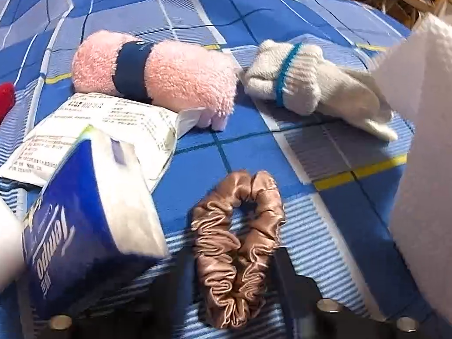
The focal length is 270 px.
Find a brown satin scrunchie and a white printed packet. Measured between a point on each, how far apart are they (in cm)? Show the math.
Brown satin scrunchie: at (231, 266), depth ≈ 11.3 cm
White printed packet: at (153, 131), depth ≈ 13.5 cm
Offset across the image ≈ 7.5 cm
Depth offset = 13.5 - 11.3 = 2.2 cm
Total distance = √(offset across the image² + depth offset²) = √(7.5² + 2.2²) = 7.8 cm
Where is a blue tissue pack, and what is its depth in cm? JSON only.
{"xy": [92, 229], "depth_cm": 7.0}
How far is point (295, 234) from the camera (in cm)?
14.2
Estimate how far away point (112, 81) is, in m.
0.160
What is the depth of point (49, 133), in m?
0.132
